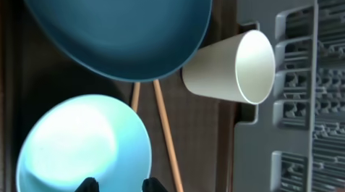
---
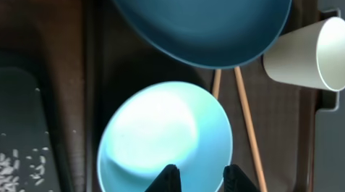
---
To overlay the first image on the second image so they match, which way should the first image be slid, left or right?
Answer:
right
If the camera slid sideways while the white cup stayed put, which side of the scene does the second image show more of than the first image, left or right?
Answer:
left
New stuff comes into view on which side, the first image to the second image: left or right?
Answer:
left
